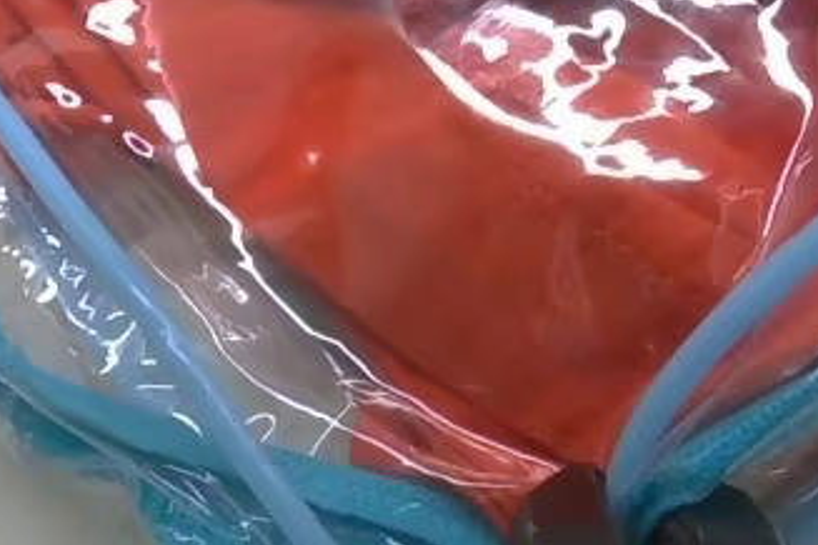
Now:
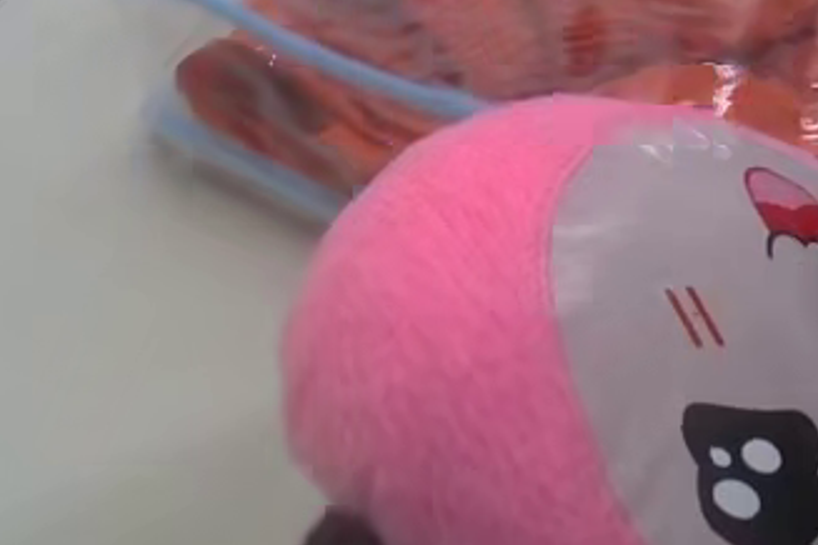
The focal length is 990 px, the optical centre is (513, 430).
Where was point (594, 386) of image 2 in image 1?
out of view
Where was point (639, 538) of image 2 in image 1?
out of view
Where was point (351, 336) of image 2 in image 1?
moved
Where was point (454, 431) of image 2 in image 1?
out of view
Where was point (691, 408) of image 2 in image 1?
out of view
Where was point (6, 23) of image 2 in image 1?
out of view
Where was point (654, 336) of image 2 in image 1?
out of view
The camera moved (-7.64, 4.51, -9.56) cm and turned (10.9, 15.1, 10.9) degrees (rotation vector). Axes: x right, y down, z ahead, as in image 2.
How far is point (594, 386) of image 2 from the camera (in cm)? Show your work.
Same point in image 1: out of view, so can't triangulate
Depth ≈ 7.6 cm
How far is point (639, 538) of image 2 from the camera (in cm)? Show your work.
Same point in image 1: out of view, so can't triangulate
Depth ≈ 7.2 cm
